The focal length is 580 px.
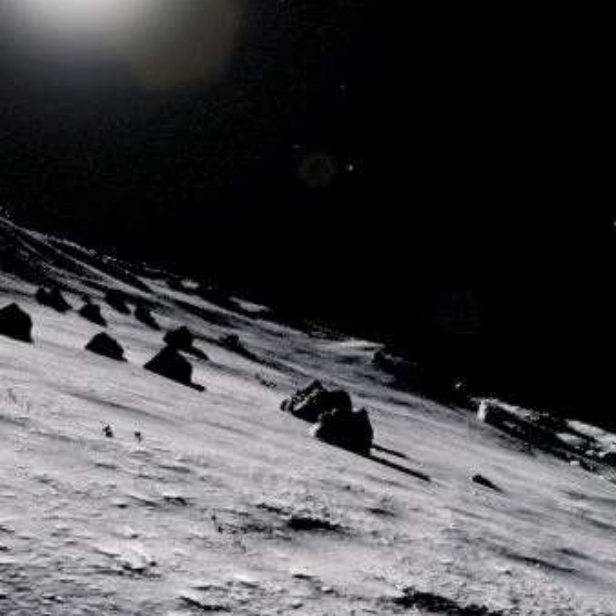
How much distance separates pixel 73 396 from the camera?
5875 mm

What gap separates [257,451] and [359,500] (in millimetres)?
1393

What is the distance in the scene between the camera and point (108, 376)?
966cm

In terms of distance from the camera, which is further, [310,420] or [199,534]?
[310,420]

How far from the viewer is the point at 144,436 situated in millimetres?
4921

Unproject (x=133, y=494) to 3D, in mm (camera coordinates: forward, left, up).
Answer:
(3145, 823, -893)

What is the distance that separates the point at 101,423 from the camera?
487 centimetres

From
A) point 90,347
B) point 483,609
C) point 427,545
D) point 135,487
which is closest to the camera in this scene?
point 483,609

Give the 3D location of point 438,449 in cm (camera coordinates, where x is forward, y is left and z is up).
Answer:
(2618, -591, -611)

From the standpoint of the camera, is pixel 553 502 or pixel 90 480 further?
pixel 553 502

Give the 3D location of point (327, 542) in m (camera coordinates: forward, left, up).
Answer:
(3.40, -0.14, -1.26)

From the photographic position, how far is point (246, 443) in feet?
21.3

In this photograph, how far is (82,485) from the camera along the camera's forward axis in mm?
3028

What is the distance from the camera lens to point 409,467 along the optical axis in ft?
39.4

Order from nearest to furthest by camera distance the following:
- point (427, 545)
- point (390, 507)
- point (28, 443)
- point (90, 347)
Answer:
point (28, 443) → point (427, 545) → point (390, 507) → point (90, 347)

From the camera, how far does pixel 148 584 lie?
2116 mm

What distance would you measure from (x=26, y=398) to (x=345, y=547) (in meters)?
2.90

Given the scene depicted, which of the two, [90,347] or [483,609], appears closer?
[483,609]

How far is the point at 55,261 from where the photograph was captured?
2594 inches

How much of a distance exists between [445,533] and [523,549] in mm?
981

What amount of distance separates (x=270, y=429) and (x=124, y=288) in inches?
2451

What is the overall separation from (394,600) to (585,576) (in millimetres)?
3057

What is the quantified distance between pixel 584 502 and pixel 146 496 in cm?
2540
